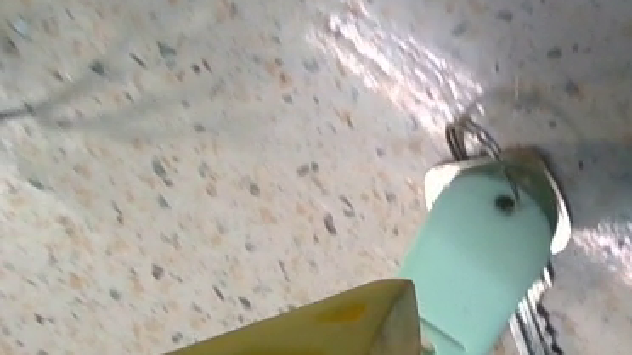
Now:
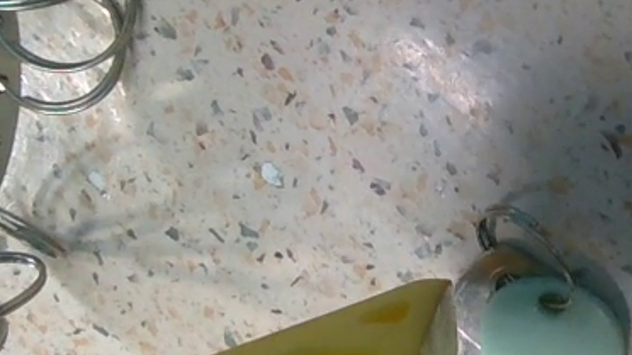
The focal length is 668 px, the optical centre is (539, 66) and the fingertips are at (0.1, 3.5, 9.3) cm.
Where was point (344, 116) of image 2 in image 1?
out of view
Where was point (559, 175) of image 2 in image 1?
out of view
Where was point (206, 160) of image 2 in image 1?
out of view
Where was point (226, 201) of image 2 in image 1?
[144, 23]
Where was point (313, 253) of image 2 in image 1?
[227, 60]
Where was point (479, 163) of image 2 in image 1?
out of view
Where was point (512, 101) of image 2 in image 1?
out of view
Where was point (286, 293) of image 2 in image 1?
[206, 107]
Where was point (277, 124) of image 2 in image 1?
out of view
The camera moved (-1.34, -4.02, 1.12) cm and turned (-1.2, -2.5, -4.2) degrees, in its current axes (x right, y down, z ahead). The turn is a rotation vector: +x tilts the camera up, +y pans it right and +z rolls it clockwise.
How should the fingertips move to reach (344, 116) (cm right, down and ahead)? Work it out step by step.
In image 1: out of view, so can't triangulate
Estimated depth: about 10.5 cm
Right of the camera = (x - centre x) * depth / focal length = (344 - 539) * 10.5 / 668 = -3.1 cm
Down from the camera = (y - centre y) * depth / focal length = (116 - 66) * 10.5 / 668 = 0.8 cm
From the fingertips = (right, down, depth) - fingertips = (-3.1, 0.8, 10.5) - (0.1, 3.5, 9.3) = (-3.2, -2.7, 1.2) cm
If I closed now, would that point be between the fingertips? no
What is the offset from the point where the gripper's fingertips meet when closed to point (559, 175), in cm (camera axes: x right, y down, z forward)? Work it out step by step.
In image 1: out of view, so can't triangulate
Estimated depth: about 9.6 cm
Right of the camera = (x - centre x) * depth / focal length = (559 - 539) * 9.6 / 668 = 0.3 cm
Down from the camera = (y - centre y) * depth / focal length = (175 - 66) * 9.6 / 668 = 1.6 cm
From the fingertips = (right, down, depth) - fingertips = (0.3, 1.6, 9.6) - (0.1, 3.5, 9.3) = (0.2, -1.9, 0.3) cm
If I closed now, would that point be between the fingertips? maybe
